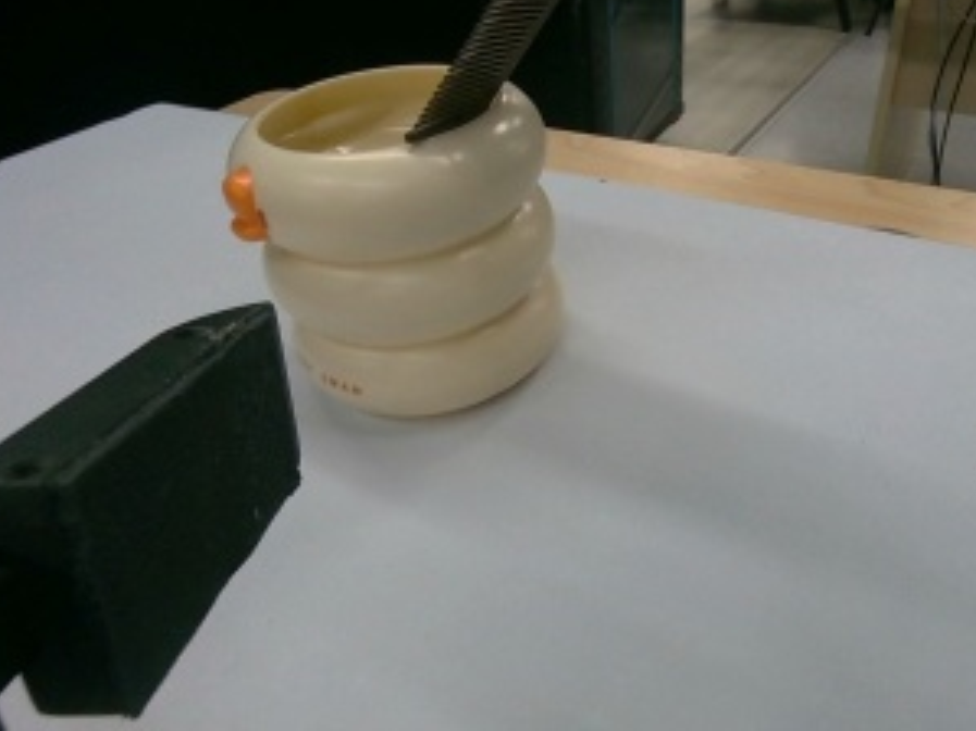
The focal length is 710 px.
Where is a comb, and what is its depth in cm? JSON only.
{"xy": [471, 93], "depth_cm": 20.7}
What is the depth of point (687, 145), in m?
2.123
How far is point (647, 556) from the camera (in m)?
0.204
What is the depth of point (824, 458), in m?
0.229
